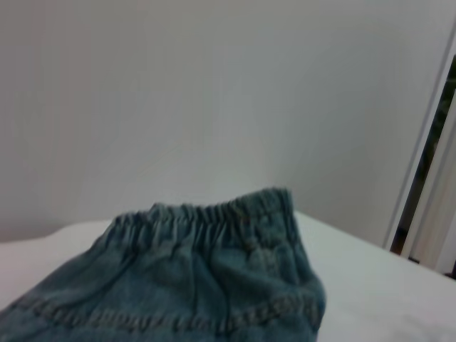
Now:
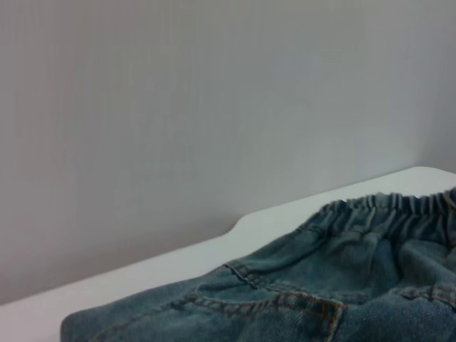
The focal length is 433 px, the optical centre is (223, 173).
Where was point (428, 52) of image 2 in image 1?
[279, 101]
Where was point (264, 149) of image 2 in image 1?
[103, 163]
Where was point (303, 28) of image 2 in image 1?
[151, 56]
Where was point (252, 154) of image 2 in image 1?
[88, 165]
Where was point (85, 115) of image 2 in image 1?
out of view
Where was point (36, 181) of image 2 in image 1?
out of view
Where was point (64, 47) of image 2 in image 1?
out of view
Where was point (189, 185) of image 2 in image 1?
[10, 187]
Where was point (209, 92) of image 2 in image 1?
[41, 98]
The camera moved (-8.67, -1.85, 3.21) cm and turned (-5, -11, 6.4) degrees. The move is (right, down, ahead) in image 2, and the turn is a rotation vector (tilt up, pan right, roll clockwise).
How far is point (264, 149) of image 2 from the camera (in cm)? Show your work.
Same point in image 1: (103, 163)
Lens distortion: small
With the camera's turn undone = (103, 163) rotated by (5, 11, -6.4) degrees = (186, 134)
Shift in x = 186 - 264 = -78 px
Pixels from centre = 186 - 223 = -37 px
Depth = (focal length * move right - pixels from centre * move ahead) / shift = (433 * (-8.67) - (-37) * 3.21) / (-78) = (-3754.11 - (-118.77)) / (-78) = -3635.34 / (-78) = 46.6 cm
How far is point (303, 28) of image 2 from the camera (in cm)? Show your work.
Same point in image 1: (151, 56)
Lens distortion: small
With the camera's turn undone = (151, 56) rotated by (5, 11, -6.4) degrees = (219, 21)
Shift in x = 219 - 303 = -84 px
Pixels from centre = 219 - 223 = -4 px
Depth = (focal length * move right - pixels from centre * move ahead) / shift = (433 * (-8.67) - (-4) * 3.21) / (-84) = (-3754.11 - (-12.84)) / (-84) = -3741.27 / (-84) = 44.5 cm
